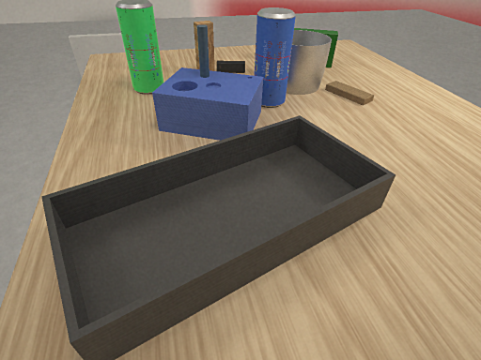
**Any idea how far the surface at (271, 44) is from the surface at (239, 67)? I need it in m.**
around 0.18 metres

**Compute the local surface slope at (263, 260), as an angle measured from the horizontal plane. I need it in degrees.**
around 90 degrees

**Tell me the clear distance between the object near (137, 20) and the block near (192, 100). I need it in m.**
around 0.06 metres

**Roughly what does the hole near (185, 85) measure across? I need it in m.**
around 0.03 metres

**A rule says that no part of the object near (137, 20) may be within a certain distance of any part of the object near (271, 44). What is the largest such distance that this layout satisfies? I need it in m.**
around 0.16 metres

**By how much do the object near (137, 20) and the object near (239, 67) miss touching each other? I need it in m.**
around 0.12 metres

